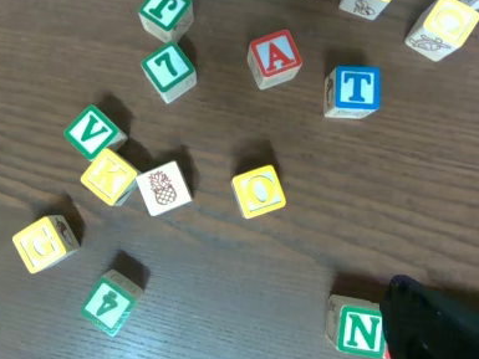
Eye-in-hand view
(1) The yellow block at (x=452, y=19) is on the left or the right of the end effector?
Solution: right
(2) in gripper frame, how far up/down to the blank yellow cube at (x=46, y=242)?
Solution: 4.1 inches down
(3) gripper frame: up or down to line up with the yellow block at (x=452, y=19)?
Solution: up
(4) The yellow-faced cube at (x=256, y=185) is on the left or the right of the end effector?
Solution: right
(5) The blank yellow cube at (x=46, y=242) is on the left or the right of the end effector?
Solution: left
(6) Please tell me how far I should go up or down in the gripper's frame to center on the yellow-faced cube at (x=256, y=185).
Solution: 2.6 inches down
